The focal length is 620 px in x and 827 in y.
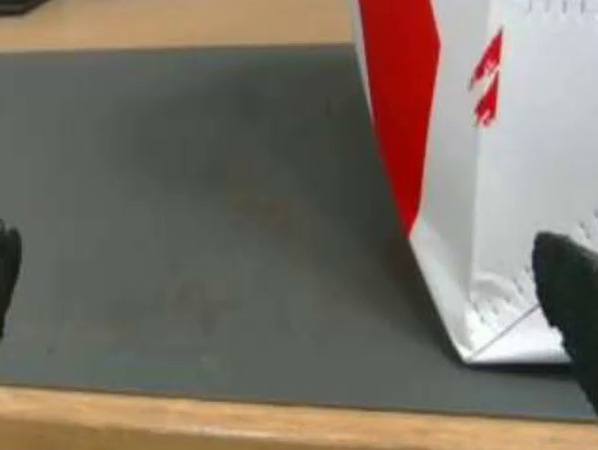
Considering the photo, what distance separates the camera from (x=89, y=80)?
53.4cm

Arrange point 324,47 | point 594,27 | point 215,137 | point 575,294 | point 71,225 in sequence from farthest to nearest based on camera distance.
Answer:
point 324,47 → point 215,137 → point 71,225 → point 594,27 → point 575,294

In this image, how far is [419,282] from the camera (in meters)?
0.311

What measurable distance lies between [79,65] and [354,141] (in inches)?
11.43

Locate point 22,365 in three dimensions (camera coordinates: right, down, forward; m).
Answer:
(-0.122, 0.047, 0.259)

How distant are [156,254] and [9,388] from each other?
0.314 feet

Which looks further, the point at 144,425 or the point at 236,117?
the point at 236,117

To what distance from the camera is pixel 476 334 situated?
259 millimetres

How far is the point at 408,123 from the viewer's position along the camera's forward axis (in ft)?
0.856

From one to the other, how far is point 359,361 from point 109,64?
1.304ft

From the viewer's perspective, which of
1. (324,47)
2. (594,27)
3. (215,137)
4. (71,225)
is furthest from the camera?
(324,47)

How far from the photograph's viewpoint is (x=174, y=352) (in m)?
0.270

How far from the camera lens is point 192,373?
0.856 ft

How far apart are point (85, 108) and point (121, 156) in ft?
0.296

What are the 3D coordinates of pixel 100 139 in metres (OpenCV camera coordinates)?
(-0.144, -0.046, 0.435)

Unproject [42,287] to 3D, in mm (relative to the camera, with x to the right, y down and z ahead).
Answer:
(-130, 24, 301)

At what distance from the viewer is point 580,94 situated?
228 mm

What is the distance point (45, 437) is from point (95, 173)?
0.170 m

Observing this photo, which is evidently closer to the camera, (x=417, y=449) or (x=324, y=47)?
(x=417, y=449)

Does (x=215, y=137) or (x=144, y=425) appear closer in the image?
(x=144, y=425)

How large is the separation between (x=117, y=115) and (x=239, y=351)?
25.2cm

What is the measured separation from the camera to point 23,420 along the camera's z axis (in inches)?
9.82

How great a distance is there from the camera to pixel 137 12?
2.394 ft
